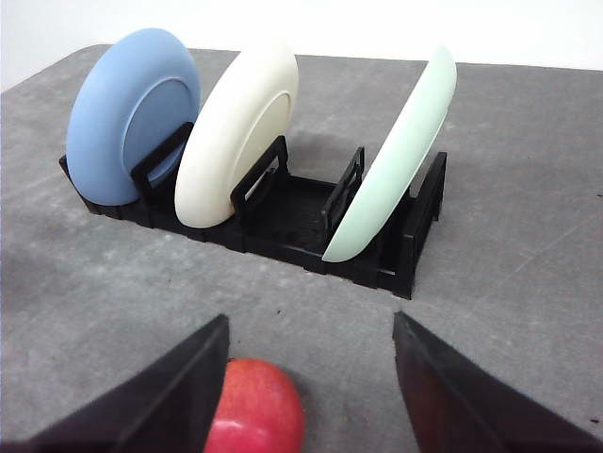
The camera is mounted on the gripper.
Q: Find the distance between the spot at [351, 288] and the camera. Tell me briefly.
A: Somewhere near 0.394 meters.
Q: Compute the depth of the spot at [446, 77] in camera coordinates. Tell me briefly.
A: That's 0.283 meters.
Q: What depth does the camera see the spot at [95, 137] at? Tell me briefly.
A: It's roughly 0.380 meters from the lens.
Q: Check whether the distance from the camera to the spot at [565, 175] is below 0.2 meters.
A: No.
Q: Using depth, how far is the spot at [351, 288] from the spot at [235, 329]? Tell me briefly.
A: Estimated: 0.112 meters.
Q: So how far away from us is the spot at [235, 329] in this picture? Tell me briefly.
A: Approximately 0.377 meters.
Q: Need to know the nearer one: the spot at [554, 25] or the spot at [214, 178]. Tell me briefly.
A: The spot at [214, 178], it seems.
Q: What distance separates the spot at [95, 137] from the spot at [554, 25]? Tell me briefly.
A: It comes to 0.611 meters.
